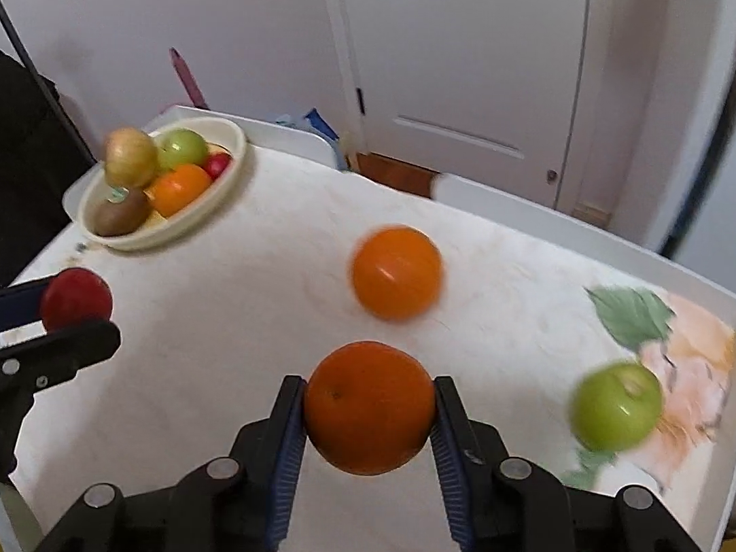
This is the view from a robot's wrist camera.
Q: What depth does the camera see the red tomato at (78, 294) at? Give it in inches.
A: 5 inches.
Q: I'm wondering whether the dark orange at (369, 402) is less wide than 0.76 inches. (yes/no)
A: No.
Q: quick check: the dark orange at (369, 402) or the green fruit at (618, 402) closer to cam?
A: The dark orange.
